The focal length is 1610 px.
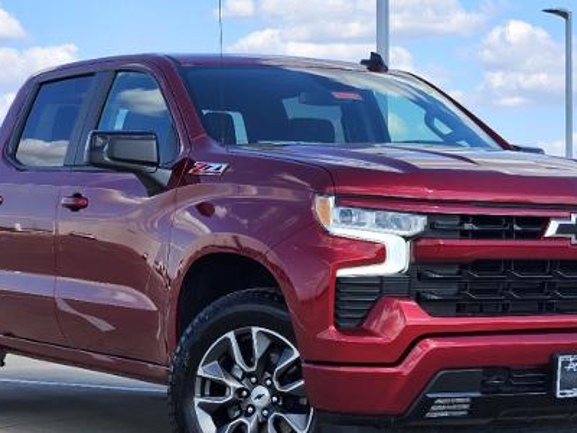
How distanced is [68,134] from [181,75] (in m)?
1.04

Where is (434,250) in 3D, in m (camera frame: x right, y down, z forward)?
(0.56, 0.13, 6.15)

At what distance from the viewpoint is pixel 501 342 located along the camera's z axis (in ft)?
20.3

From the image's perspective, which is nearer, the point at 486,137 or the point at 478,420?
the point at 478,420

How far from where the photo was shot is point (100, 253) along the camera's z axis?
300 inches

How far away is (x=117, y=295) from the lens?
754 centimetres

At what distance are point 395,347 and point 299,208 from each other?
685 millimetres

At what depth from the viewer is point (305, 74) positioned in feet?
26.3

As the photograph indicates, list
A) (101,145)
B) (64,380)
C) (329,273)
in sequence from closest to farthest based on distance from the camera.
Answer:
1. (329,273)
2. (101,145)
3. (64,380)

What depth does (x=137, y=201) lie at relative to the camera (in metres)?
7.37

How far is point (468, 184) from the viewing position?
20.6ft

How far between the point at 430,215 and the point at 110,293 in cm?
201

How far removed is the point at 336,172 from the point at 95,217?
1775 millimetres

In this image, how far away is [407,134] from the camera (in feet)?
26.1

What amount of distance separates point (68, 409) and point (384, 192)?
4363 mm

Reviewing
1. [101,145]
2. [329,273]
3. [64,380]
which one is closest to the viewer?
[329,273]

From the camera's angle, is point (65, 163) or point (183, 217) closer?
point (183, 217)

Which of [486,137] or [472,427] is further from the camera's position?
[486,137]

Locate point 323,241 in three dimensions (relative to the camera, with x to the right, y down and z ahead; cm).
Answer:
(14, 10, 619)

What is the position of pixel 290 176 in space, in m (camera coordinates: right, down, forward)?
(0.01, -0.16, 6.45)

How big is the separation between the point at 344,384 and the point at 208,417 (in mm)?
829

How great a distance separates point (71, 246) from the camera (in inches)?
310

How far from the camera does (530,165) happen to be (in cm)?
677
